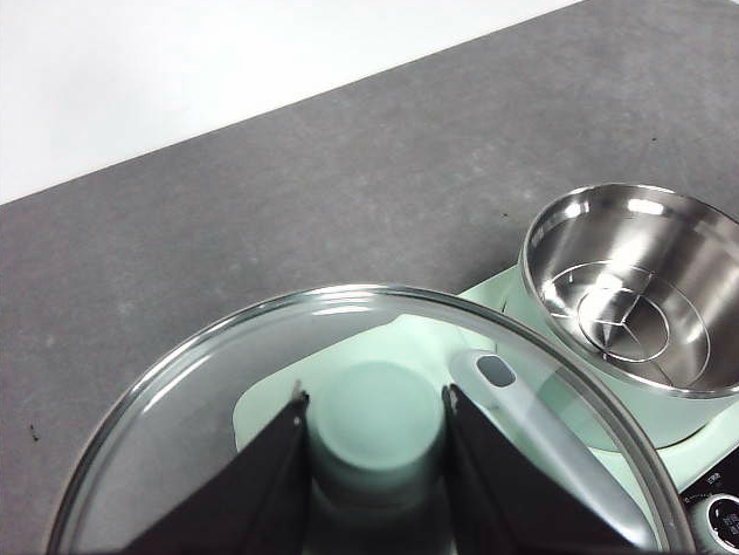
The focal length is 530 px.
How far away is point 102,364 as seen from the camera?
44.2 cm

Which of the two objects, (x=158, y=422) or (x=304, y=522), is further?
(x=158, y=422)

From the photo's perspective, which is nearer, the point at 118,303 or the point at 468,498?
the point at 468,498

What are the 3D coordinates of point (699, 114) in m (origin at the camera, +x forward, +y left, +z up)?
(0.644, -0.402, 0.199)

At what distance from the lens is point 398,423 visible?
0.107 meters

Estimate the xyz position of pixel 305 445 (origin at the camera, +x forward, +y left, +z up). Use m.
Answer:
(0.107, 0.013, -0.034)

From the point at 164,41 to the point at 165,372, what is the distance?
0.464 m

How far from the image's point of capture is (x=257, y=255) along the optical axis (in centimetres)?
51.3

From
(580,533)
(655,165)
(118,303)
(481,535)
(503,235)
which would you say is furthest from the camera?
(655,165)

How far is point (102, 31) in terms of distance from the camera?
1.589ft

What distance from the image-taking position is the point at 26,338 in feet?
1.501

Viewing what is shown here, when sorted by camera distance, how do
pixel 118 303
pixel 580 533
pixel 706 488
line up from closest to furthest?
pixel 580 533
pixel 706 488
pixel 118 303

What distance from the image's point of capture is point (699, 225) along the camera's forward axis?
35.8 cm

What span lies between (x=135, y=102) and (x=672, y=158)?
0.584 m

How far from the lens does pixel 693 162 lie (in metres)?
0.592

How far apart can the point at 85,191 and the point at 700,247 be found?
0.568 m

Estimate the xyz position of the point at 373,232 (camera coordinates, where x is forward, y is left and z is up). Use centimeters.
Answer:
(53.0, -0.4, 4.5)

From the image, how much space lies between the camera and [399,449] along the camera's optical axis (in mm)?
103

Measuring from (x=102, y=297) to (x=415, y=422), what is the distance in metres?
0.451

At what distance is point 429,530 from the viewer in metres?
0.113

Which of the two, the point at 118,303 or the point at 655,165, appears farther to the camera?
the point at 655,165

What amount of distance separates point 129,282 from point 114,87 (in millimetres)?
196

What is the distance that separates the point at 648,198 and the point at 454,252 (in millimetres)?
191
